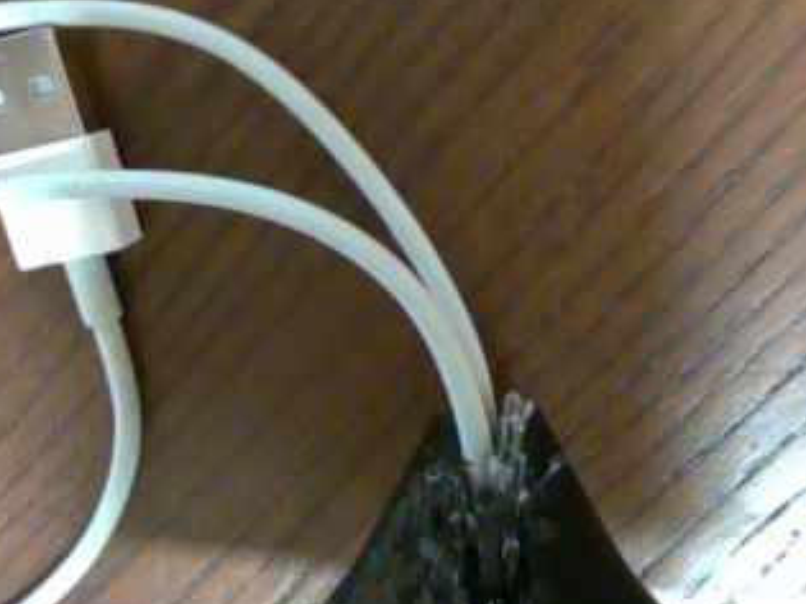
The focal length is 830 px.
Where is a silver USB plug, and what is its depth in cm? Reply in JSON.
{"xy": [14, 80], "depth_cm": 9.3}
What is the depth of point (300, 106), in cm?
9.2
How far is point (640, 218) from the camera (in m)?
0.091
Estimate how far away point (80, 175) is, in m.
0.093
